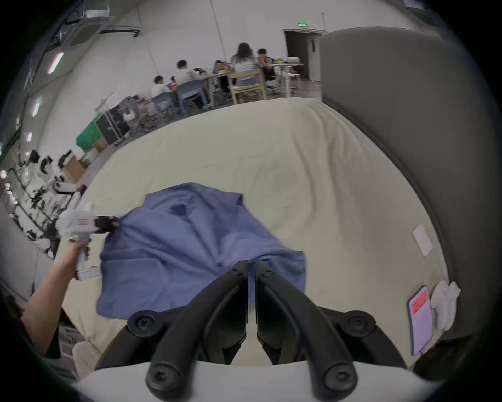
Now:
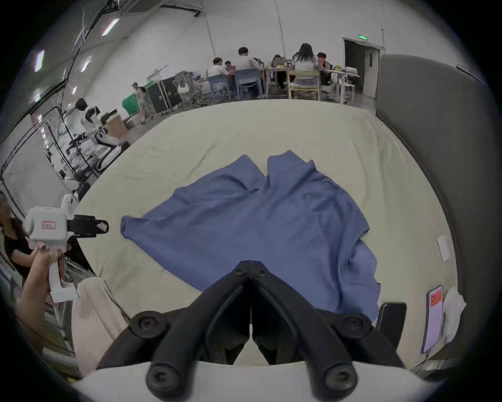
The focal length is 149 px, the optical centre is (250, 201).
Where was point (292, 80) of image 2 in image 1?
[234, 83]
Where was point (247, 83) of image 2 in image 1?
[190, 96]
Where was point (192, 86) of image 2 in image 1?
[137, 111]
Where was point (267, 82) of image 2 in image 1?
[211, 90]
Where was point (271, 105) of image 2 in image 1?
[207, 118]
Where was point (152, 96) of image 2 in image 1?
[102, 129]
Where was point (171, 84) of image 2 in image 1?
[117, 113]
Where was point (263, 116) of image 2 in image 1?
[196, 135]
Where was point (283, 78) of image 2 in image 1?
[226, 83]
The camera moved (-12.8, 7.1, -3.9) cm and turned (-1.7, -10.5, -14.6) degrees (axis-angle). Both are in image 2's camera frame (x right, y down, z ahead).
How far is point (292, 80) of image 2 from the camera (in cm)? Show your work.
Match in image 1: (234, 83)
Lens distortion: too large to triangulate
Estimated depth ≈ 210.8 cm
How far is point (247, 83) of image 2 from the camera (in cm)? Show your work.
Match in image 1: (190, 96)
Lens distortion: too large to triangulate
Estimated depth ≈ 229.9 cm
